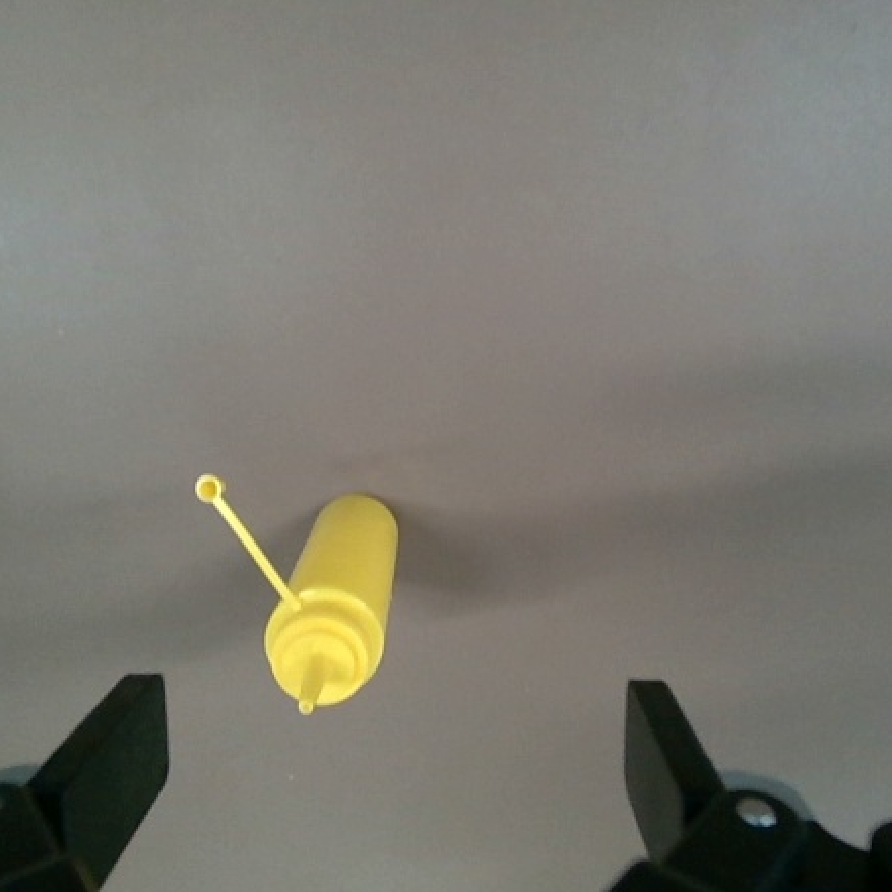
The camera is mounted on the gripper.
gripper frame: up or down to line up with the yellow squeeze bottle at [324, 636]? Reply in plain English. For pointing at the yellow squeeze bottle at [324, 636], the required vertical shift in the gripper's frame is down.
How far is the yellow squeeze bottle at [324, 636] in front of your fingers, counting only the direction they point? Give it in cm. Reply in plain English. The yellow squeeze bottle at [324, 636] is 13.2 centimeters ahead.
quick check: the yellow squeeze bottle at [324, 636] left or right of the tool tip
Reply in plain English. Pretty sure it's left.
